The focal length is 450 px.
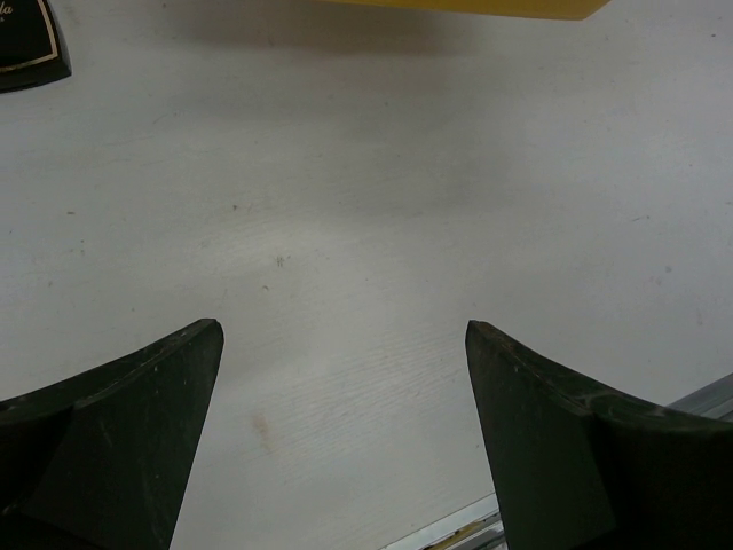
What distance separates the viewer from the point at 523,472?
97mm

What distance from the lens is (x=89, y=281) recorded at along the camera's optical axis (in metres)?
0.264

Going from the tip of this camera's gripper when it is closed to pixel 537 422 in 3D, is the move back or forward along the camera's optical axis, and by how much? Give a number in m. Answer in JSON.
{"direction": "back", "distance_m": 0.060}

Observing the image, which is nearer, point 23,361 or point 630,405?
point 630,405

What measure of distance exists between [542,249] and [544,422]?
0.289 meters

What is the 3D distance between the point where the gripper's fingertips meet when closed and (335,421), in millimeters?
166

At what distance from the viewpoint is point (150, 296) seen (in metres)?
0.272

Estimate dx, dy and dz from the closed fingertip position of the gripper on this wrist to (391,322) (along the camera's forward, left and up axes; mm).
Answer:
(162, -28, -13)

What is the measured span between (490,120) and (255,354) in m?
0.246

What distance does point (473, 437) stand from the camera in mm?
322

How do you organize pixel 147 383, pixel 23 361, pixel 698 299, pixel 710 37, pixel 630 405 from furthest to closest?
pixel 710 37, pixel 698 299, pixel 23 361, pixel 147 383, pixel 630 405

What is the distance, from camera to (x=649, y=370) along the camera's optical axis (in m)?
0.369

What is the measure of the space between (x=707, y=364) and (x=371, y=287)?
31.1 cm

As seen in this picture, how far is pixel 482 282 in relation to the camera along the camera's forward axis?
333 mm

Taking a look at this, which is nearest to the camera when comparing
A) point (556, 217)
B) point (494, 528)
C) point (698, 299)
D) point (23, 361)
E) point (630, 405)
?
point (630, 405)

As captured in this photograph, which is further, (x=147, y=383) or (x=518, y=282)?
(x=518, y=282)

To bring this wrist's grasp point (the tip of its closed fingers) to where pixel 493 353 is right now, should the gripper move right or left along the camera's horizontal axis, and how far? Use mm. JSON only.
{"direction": "right", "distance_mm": 41}

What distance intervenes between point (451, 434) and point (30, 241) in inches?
11.58

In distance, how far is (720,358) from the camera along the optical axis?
390 mm

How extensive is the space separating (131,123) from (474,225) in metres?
0.242

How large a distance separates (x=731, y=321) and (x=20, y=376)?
21.40 inches

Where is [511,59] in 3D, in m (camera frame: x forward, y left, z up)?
(0.356, -0.122, 0.176)

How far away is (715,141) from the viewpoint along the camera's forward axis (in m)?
0.409

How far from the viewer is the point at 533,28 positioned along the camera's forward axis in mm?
364

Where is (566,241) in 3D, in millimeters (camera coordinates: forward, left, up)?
(356, -166, 30)

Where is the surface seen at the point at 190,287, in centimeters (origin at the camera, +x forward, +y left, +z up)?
(27.9, 10.4, -0.5)
